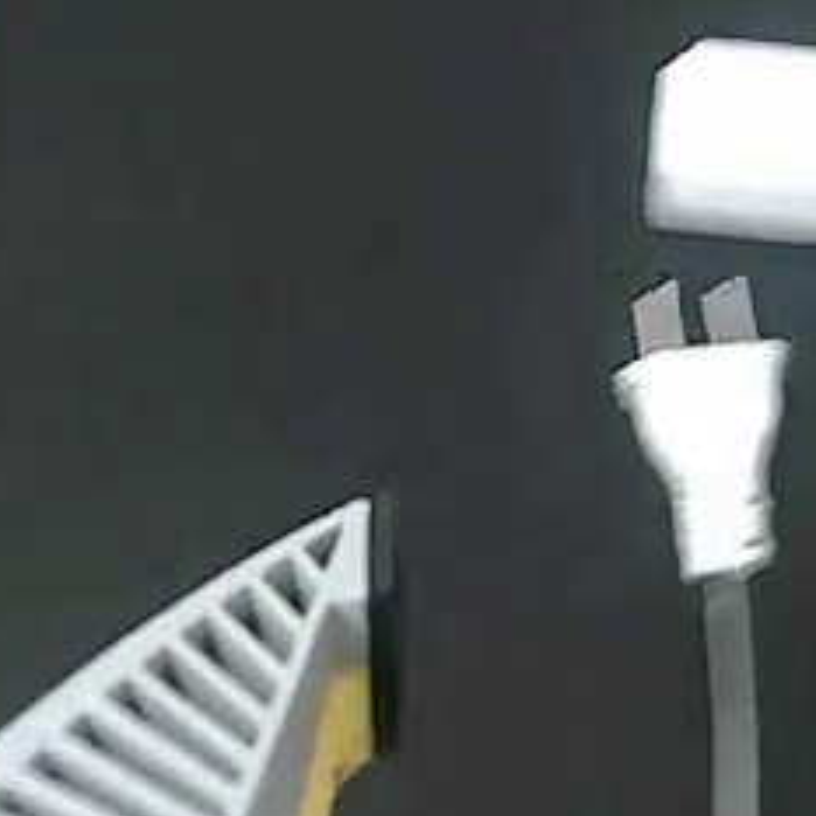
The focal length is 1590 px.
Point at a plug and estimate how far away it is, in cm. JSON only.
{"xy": [712, 436], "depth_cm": 26.3}
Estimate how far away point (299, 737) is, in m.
0.102
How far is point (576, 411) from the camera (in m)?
0.268
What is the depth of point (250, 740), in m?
0.100
